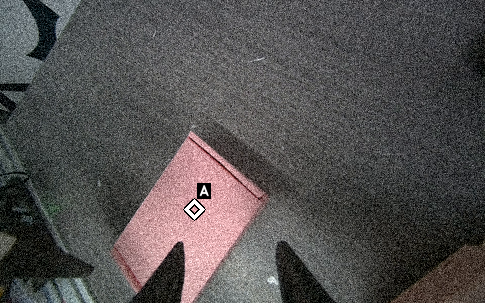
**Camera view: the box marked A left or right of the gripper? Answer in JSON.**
{"estimate": "left"}

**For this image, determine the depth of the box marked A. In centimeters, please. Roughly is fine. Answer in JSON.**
{"estimate_cm": 17}

